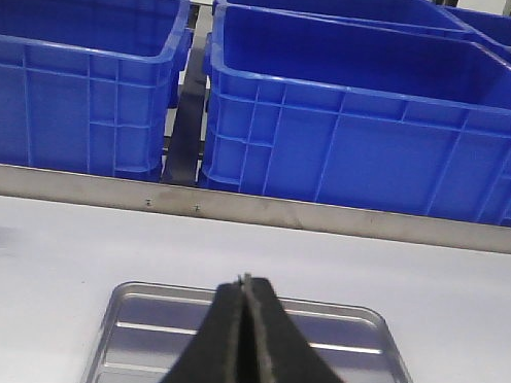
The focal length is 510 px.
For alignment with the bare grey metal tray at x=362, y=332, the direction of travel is right.
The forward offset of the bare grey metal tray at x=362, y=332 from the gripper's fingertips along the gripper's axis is 26.7 cm.
